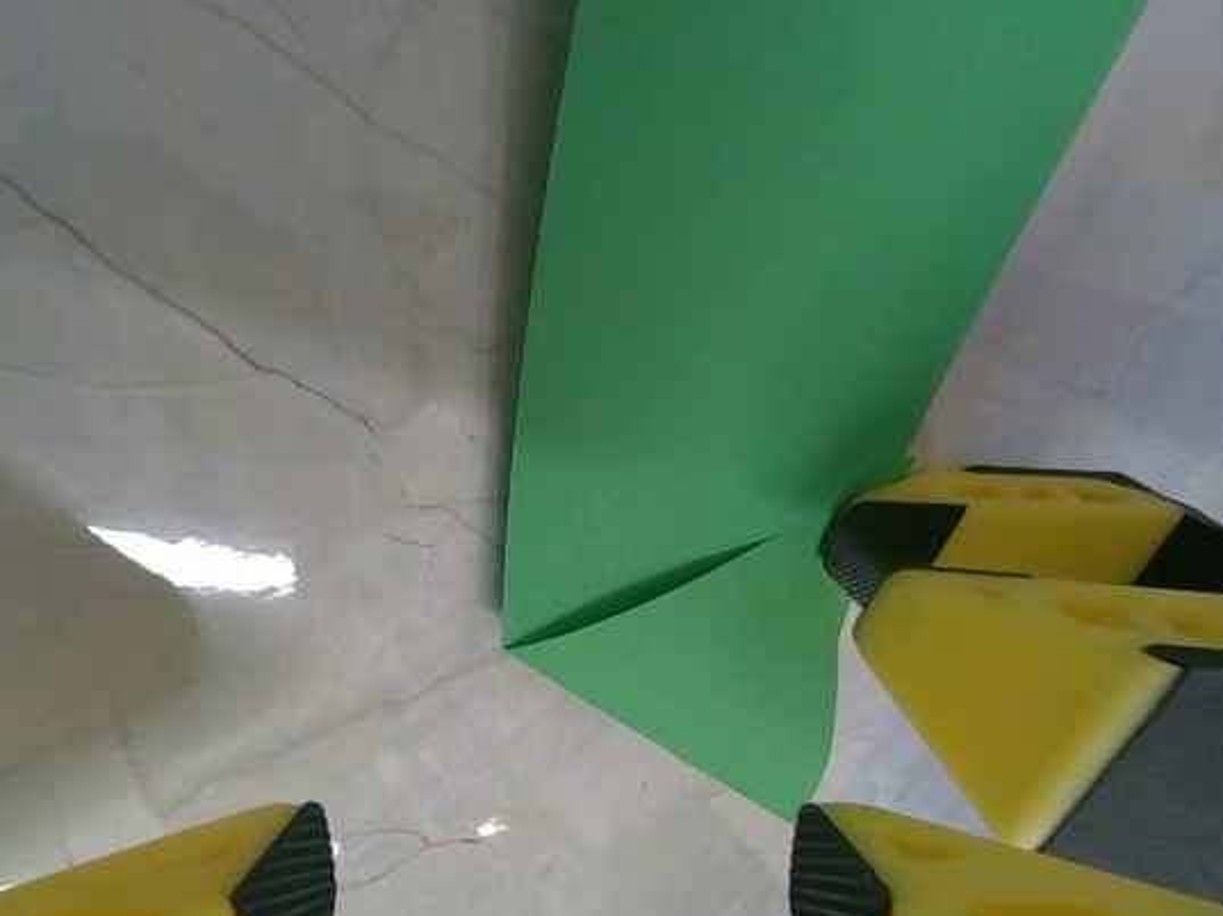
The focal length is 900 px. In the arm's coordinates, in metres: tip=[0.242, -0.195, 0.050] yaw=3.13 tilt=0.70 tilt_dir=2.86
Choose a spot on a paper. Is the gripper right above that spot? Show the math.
Paper: pixel (793, 306)
Where the gripper would land: (386, 665)
Offset right in the image ≈ 0.070 m
Offset up in the image ≈ 0.031 m
Image right, in the arm's axes = (cos(yaw), sin(yaw)) = (cos(3.13), sin(3.13)) = (-1.000, 0.012)
Image up, in the arm's axes = (-sin(yaw), cos(yaw)) = (-0.012, -1.000)
Move = offset right × image right + offset up × image up = 0.070 × (-1.000, 0.012) + 0.031 × (-0.012, -1.000) = (-0.070, -0.030) m
Target = tip + move = (0.242, -0.195) + (-0.070, -0.030) = (0.172, -0.225) m
Length of the move = √((-0.070)² + (-0.030)²) = 0.076 m
Lined up (within 0.02 m)? 0.076 ≥ 0.02, so no
